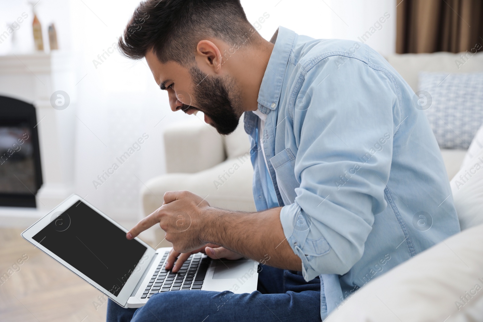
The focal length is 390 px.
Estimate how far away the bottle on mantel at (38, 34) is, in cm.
226.0
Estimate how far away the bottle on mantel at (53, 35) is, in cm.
226.6
